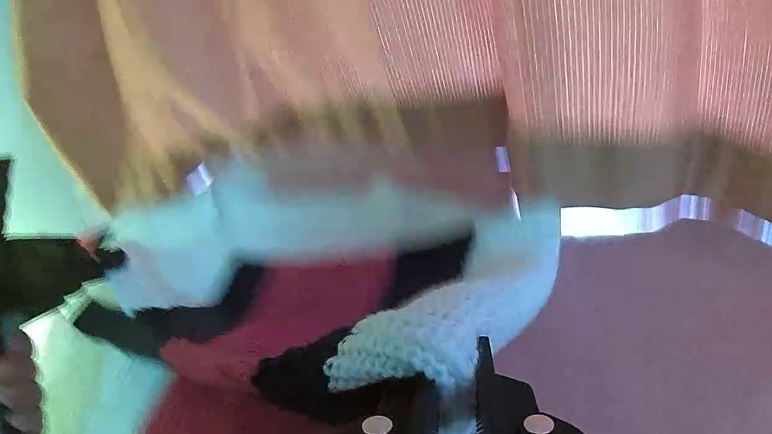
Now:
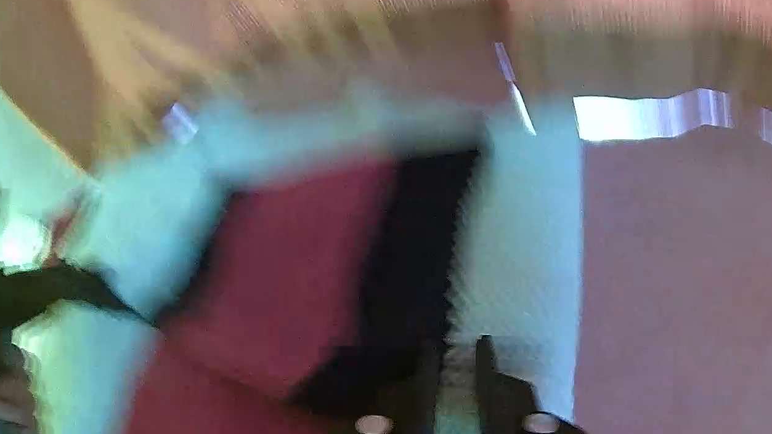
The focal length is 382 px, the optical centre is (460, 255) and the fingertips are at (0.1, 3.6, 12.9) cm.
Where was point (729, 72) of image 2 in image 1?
[711, 173]
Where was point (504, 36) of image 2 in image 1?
[505, 140]
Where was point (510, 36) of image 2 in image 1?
[509, 140]
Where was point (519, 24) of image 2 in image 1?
[517, 131]
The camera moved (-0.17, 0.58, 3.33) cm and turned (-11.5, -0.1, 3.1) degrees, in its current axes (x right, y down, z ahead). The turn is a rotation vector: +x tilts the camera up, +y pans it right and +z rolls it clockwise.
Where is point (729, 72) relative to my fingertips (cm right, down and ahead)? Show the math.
Match in image 1: (711, 173)
Lens distortion: too large to triangulate
Estimated depth ≈ 19.8 cm
Right of the camera ≈ 19.2 cm
Down from the camera ≈ -13.0 cm
From the fingertips = (right, down, depth) − fingertips = (19.2, -13.0, 19.8) − (0.1, 3.6, 12.9) = (19.1, -16.6, 6.9) cm
Would closing now pinch that exact spot? no
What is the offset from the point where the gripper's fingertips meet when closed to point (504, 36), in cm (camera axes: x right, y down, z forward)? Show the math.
Match in image 1: (505, 140)
Lens distortion: too large to triangulate
Estimated depth ≈ 21.6 cm
Right of the camera ≈ 2.8 cm
Down from the camera ≈ -14.2 cm
From the fingertips = (right, down, depth) − fingertips = (2.8, -14.2, 21.6) − (0.1, 3.6, 12.9) = (2.7, -17.8, 8.7) cm
Would closing now pinch that exact spot? no
